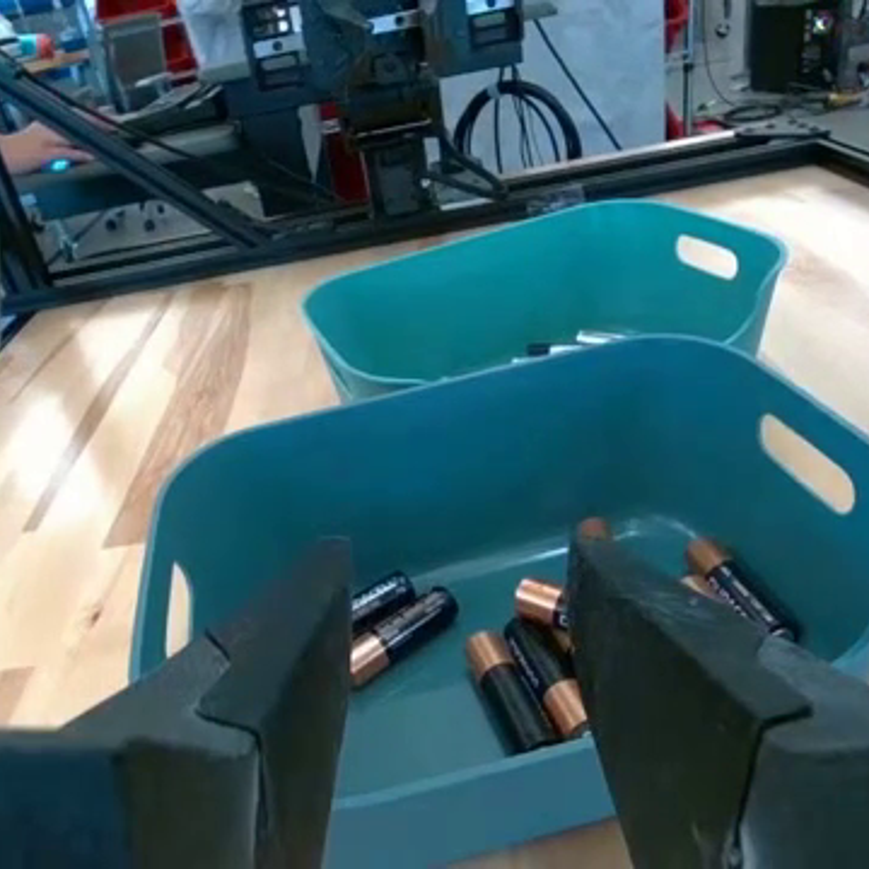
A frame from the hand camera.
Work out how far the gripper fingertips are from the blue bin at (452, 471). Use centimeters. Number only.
19.2
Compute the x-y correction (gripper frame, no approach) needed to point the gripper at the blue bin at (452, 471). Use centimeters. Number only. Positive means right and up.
(1.7, -5.9)
